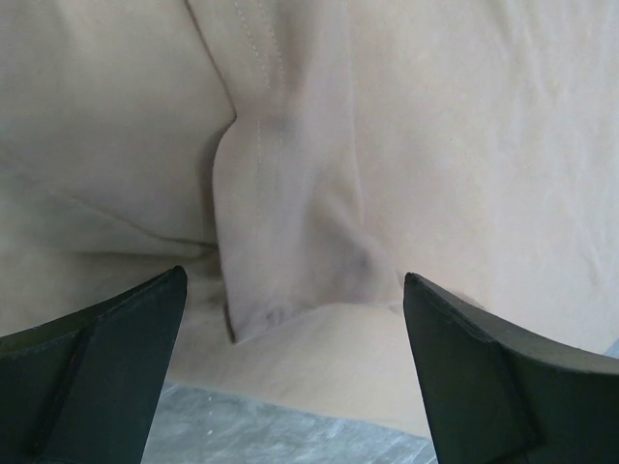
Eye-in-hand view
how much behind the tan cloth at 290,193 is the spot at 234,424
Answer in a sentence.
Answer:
Depth-wise, the spot at 234,424 exceeds the tan cloth at 290,193 by 6.3 cm.
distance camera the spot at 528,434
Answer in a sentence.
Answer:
Relative to the camera, the spot at 528,434 sits at a depth of 6.6 cm.
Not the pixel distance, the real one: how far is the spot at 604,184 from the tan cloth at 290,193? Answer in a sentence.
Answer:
Measured in 3D, the distance from the spot at 604,184 to the tan cloth at 290,193 is 27.7 cm.
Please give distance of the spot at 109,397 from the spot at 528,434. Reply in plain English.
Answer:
Straight-line distance, the spot at 109,397 to the spot at 528,434: 9.3 cm.
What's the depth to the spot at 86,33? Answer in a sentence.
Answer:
The estimated depth of the spot at 86,33 from the camera is 11.1 cm.
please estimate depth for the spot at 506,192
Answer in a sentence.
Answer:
From the viewpoint of this photo, the spot at 506,192 is 23.7 cm away.
